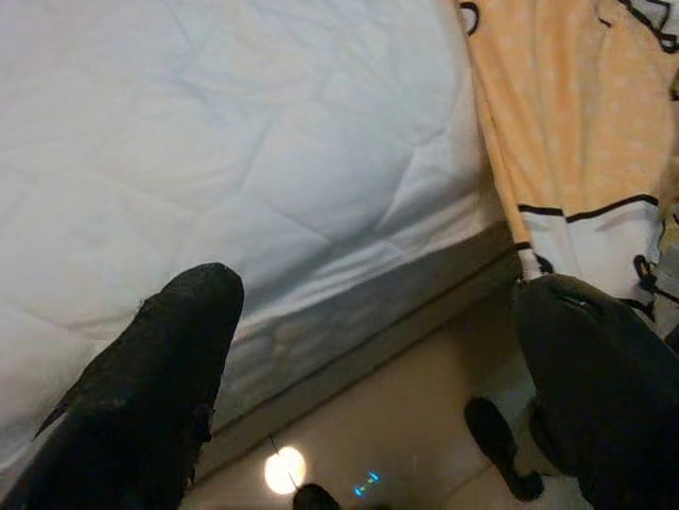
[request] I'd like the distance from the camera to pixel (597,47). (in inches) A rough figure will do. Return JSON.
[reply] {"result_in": 15}
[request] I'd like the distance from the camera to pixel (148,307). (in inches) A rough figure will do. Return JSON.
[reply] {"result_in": 3}
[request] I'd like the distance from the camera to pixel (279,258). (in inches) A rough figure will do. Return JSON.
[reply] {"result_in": 13}
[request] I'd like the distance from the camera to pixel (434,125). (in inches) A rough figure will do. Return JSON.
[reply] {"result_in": 14}
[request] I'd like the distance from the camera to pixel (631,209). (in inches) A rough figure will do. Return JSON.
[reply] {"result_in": 14}
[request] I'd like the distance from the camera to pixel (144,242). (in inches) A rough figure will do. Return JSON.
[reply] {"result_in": 12}
